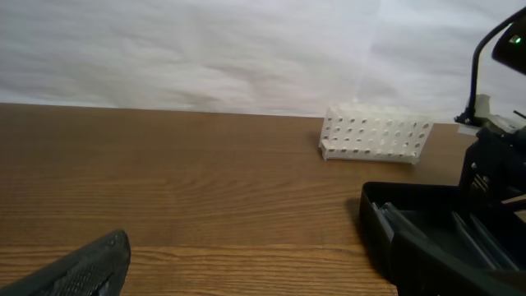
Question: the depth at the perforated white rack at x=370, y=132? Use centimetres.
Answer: 46.8 cm.

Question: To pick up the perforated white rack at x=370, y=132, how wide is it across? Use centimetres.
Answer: 9.8 cm.

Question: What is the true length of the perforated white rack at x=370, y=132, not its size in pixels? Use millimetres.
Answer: 188 mm.

